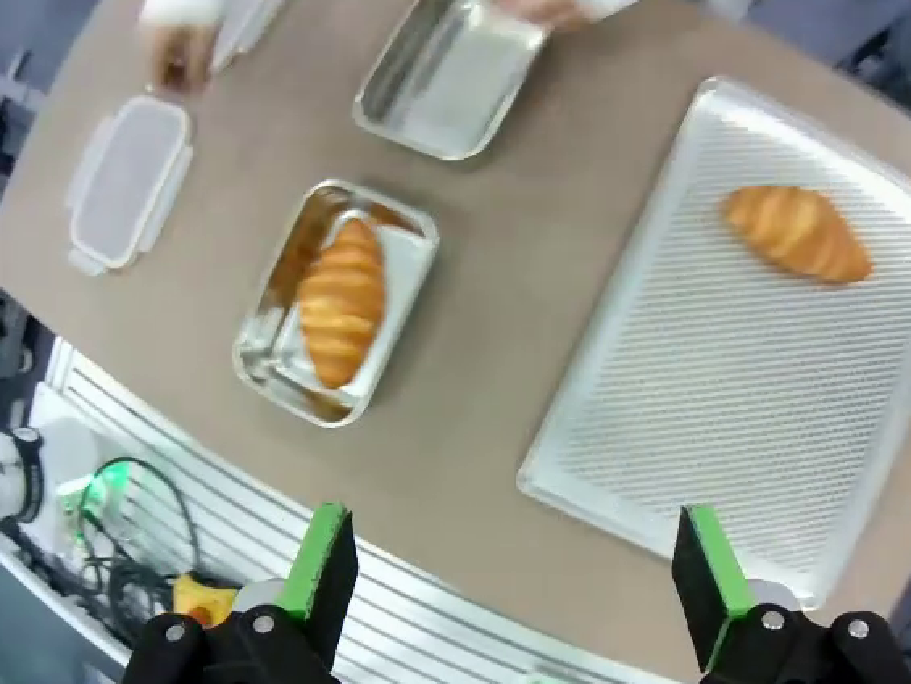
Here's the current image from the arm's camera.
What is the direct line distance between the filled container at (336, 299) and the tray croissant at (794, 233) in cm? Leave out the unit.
38
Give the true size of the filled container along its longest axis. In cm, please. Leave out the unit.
19
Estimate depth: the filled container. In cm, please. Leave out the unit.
47
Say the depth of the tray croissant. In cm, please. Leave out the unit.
43
